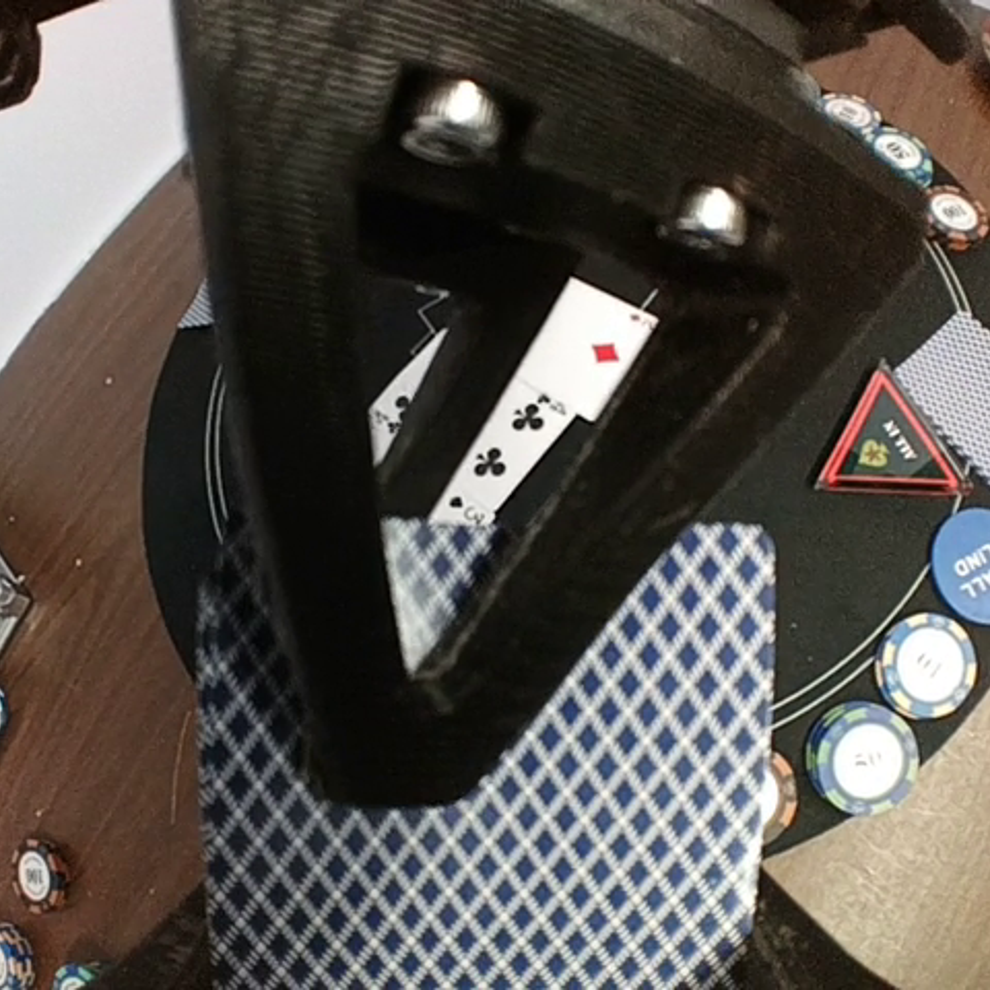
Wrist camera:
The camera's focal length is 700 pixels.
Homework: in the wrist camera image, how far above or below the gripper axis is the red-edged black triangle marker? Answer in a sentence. The red-edged black triangle marker is 0.006 metres up.
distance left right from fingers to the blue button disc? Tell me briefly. 0.199 metres right.
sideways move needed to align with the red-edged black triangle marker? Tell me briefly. Looks like 0.168 metres right.
